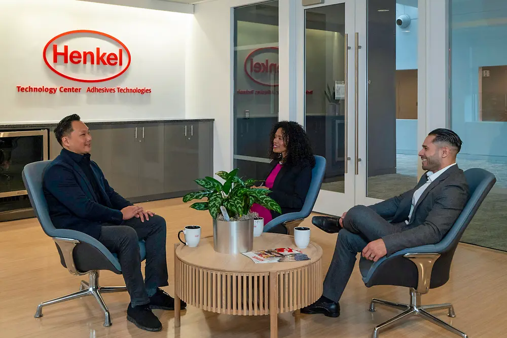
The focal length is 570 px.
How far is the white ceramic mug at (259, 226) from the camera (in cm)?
407.0
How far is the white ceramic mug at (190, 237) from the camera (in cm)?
376.0
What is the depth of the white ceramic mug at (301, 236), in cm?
373.8
